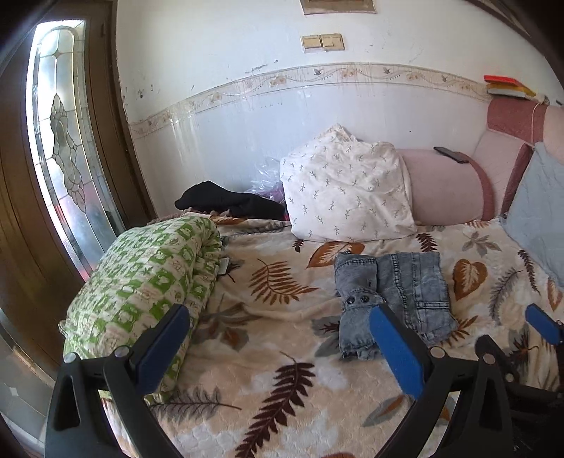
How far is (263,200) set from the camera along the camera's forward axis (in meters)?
0.69

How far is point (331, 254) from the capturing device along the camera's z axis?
0.55m

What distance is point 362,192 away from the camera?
53.9 centimetres

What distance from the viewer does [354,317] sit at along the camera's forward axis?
0.30 meters

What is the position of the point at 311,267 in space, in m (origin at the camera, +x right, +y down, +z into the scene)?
(0.081, 0.062, 0.519)

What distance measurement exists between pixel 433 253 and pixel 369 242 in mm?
216

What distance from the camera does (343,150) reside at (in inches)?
23.81

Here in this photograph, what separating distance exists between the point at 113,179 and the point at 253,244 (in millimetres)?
812

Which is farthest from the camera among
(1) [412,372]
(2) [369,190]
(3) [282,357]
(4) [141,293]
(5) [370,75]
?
(5) [370,75]

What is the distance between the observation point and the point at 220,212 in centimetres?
71.7

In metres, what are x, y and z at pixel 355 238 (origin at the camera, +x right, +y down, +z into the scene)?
(0.210, -0.009, 0.565)

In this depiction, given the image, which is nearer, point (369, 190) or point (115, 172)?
point (369, 190)

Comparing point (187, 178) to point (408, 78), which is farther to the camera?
point (187, 178)

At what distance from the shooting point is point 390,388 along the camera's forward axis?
23.4 cm

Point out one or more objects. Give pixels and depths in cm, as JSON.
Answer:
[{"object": "phone", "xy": [451, 154], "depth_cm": 60.3}, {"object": "white patterned pillow", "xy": [345, 190], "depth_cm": 55.2}, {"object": "green-and-white rolled quilt", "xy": [148, 282], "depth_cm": 29.7}, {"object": "leaf-patterned blanket", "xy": [275, 352], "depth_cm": 33.4}, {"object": "pink bolster", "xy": [444, 190], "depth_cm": 55.3}]

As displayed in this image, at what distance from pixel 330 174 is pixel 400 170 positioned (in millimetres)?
233

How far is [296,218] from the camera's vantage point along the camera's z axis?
0.61 m

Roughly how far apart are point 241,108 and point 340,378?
979mm
